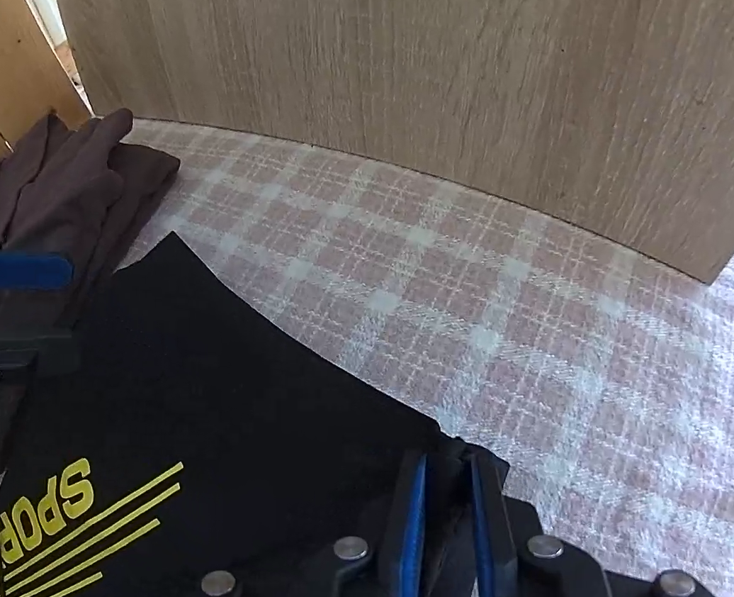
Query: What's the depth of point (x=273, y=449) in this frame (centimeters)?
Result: I'd say 14.4 cm.
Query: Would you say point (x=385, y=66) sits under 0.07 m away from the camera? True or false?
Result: False
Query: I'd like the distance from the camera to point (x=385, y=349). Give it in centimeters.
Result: Approximately 17.4 cm.
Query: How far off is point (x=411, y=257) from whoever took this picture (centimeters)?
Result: The camera is 19.4 cm from point (x=411, y=257).
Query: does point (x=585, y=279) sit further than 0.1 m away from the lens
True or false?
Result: True
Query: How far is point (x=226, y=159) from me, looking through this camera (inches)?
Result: The depth is 10.0 in.
